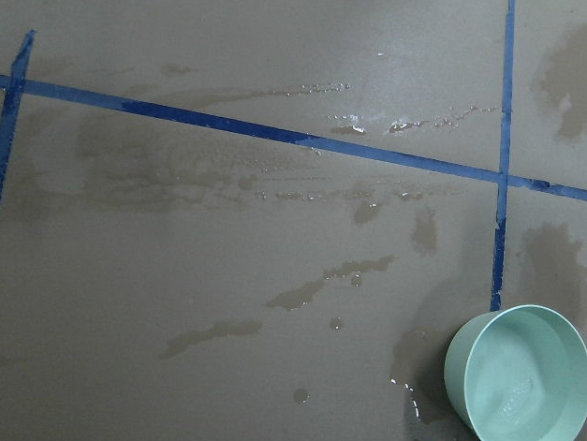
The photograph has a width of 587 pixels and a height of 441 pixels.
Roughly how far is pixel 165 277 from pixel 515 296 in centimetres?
30.0

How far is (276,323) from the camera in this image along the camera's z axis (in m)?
0.330

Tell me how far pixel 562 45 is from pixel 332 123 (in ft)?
0.847

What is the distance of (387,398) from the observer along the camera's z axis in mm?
347

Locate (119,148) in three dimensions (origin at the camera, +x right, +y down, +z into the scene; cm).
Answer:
(-12.4, -5.1, 31.1)

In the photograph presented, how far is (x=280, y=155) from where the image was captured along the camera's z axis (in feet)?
1.120

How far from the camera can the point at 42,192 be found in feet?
0.973

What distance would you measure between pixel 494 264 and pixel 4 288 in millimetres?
380

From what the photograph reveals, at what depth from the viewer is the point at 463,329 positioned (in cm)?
35.7

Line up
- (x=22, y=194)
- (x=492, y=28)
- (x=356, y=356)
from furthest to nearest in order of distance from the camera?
(x=492, y=28), (x=356, y=356), (x=22, y=194)

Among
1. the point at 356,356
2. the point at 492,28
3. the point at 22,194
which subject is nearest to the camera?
the point at 22,194

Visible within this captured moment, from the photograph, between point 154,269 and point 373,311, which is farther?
point 373,311

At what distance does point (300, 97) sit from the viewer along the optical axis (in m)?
0.350

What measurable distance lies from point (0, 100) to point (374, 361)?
331mm

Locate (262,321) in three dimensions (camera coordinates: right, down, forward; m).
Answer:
(-0.023, 0.076, 0.327)

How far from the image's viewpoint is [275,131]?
342 mm

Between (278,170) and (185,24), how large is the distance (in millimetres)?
130

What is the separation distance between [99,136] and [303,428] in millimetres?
261

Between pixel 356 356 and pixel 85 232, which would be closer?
pixel 85 232

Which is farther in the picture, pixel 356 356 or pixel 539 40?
pixel 539 40

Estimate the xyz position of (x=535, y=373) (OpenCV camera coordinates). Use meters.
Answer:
(0.207, 0.131, 0.370)

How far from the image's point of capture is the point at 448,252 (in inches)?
14.67

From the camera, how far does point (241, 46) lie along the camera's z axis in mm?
341
